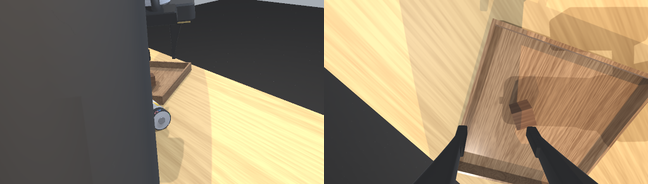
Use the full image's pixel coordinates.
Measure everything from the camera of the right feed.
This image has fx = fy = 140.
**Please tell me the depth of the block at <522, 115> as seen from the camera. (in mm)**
136

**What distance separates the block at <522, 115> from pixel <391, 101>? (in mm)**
143

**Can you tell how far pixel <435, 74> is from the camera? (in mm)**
146

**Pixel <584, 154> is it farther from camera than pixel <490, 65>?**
Yes

